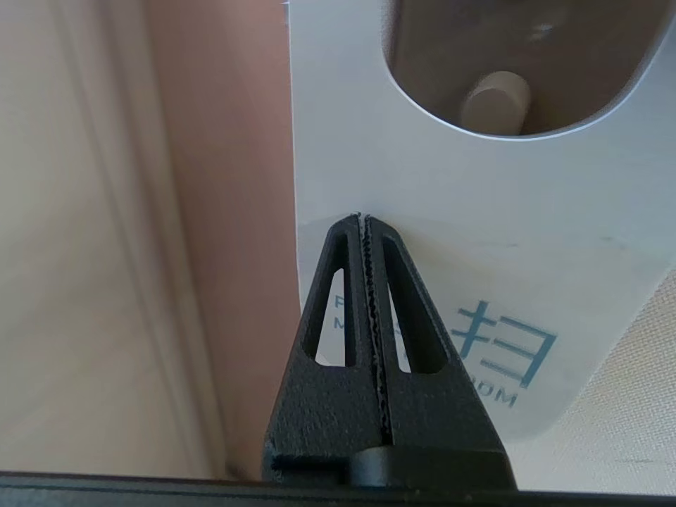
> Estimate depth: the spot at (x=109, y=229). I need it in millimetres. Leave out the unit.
471
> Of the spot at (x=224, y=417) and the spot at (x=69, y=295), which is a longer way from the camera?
spot at (x=224, y=417)
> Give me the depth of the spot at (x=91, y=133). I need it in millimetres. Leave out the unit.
419
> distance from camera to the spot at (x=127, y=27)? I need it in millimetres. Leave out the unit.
425
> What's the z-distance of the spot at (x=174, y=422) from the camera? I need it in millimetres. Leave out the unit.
681
